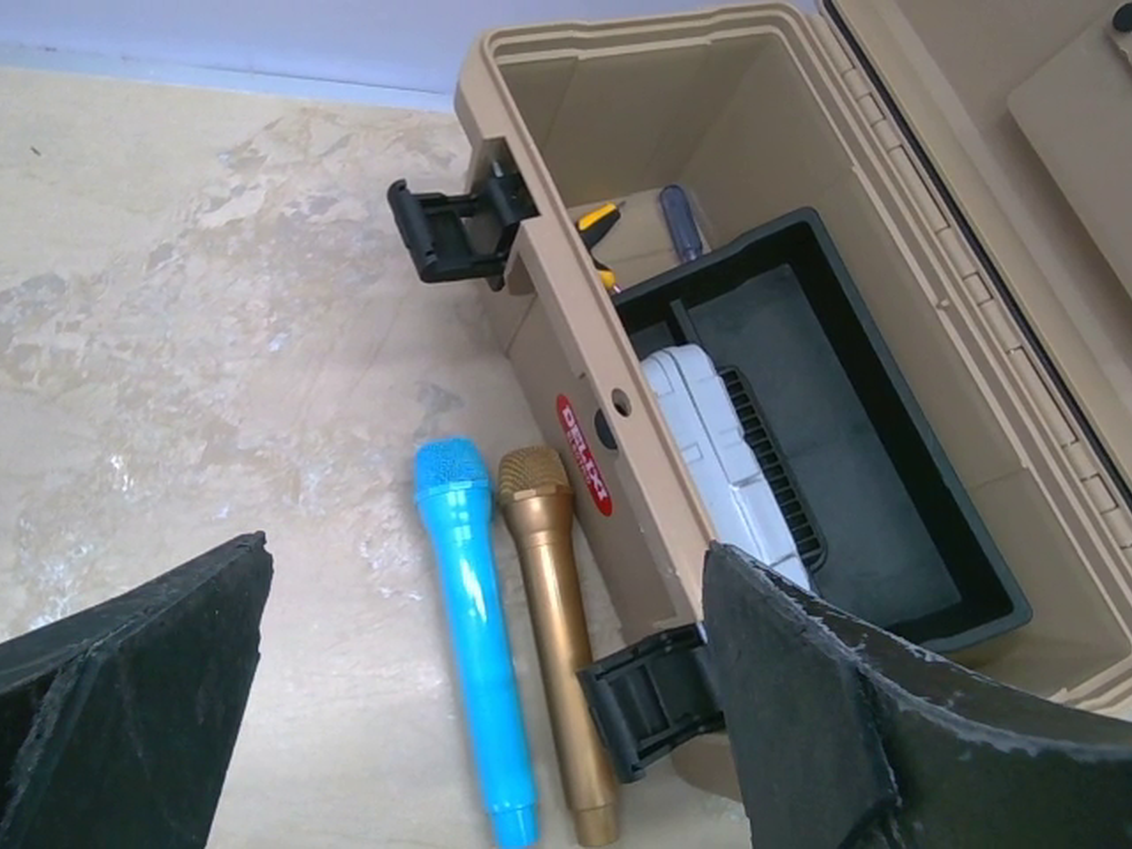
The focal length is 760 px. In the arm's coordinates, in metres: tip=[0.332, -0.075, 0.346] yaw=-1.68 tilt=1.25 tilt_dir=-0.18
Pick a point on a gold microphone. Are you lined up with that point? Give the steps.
Gold microphone: at (535, 481)
Spot straight below the gripper: (381, 688)
Offset right in the image ≈ 0.080 m
Offset up in the image ≈ 0.119 m
Image right, in the arm's axes = (cos(yaw), sin(yaw)) = (cos(-1.68), sin(-1.68)) = (-0.109, -0.994)
Image up, in the arm's axes = (-sin(yaw), cos(yaw)) = (0.994, -0.109)
Move = offset right * image right + offset up * image up = 0.080 * (-0.109, -0.994) + 0.119 * (0.994, -0.109) = (0.110, -0.092) m
Target = tip + move = (0.332, -0.075) + (0.110, -0.092) = (0.442, -0.167) m
Length of the move = sqrt(0.110^2 + (-0.092)^2) = 0.143 m
Lined up (within 0.02 m)? 0.143 >= 0.02, so no
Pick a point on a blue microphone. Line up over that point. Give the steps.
Blue microphone: at (451, 481)
Spot straight below the gripper: (381, 688)
Offset right in the image ≈ 0.029 m
Offset up in the image ≈ 0.113 m
Image right, in the arm's axes = (cos(yaw), sin(yaw)) = (cos(-1.68), sin(-1.68)) = (-0.109, -0.994)
Image up, in the arm's axes = (-sin(yaw), cos(yaw)) = (0.994, -0.109)
Move = offset right * image right + offset up * image up = 0.029 * (-0.109, -0.994) + 0.113 * (0.994, -0.109) = (0.109, -0.041) m
Target = tip + move = (0.332, -0.075) + (0.109, -0.041) = (0.441, -0.116) m
Length of the move = sqrt(0.109^2 + (-0.041)^2) = 0.116 m
Lined up to begin with (within 0.02 m)? 0.116 >= 0.02, so no
